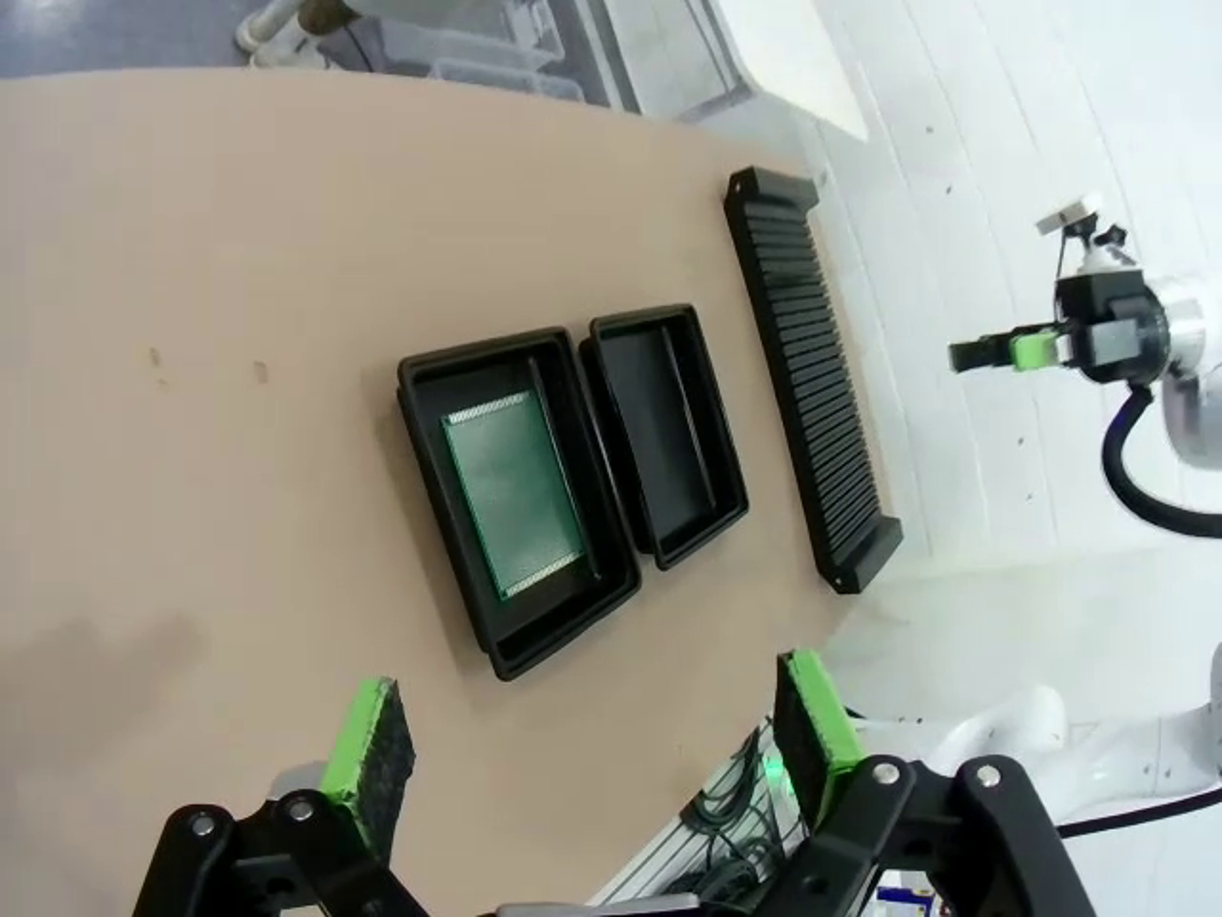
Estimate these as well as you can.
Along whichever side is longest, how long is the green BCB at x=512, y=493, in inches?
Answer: 4.6
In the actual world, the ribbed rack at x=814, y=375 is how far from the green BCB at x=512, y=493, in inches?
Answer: 17.8
